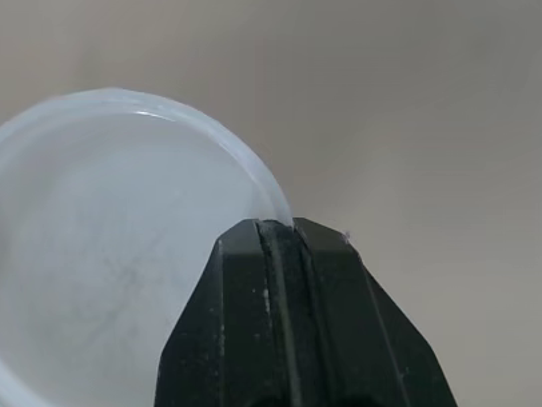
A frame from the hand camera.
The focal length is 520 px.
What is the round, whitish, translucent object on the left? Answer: It looks like a plastic lid or a shallow container, seen from above.
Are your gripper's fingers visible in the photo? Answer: Yes, they can be seen at the bottom of the photo.
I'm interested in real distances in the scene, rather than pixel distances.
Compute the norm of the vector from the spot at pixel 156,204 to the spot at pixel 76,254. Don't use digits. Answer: Two centimetres
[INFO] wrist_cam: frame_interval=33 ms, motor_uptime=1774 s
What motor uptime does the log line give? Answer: 1774 s
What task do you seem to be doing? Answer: Gripping a round plastic item by its rim
